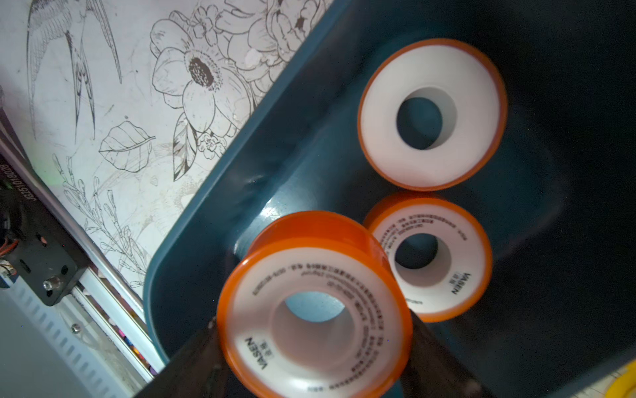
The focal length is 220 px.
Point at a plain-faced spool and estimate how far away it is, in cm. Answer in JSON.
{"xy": [381, 117], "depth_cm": 12.2}
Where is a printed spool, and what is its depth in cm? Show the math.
Position in the image: (461, 264)
Edges: (406, 193), (468, 309)
Apparent size = sqrt((468 - 406)**2 + (309 - 193)**2) = 132 px
Real size ~ 7.1 cm
Distance = focal length * real size / apparent size = 220 * 7.1 / 132 = 11.8 cm
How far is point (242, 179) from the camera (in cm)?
12.3
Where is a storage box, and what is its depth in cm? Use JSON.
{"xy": [212, 192], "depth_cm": 10.6}
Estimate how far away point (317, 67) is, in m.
0.100
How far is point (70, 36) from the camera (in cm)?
18.4
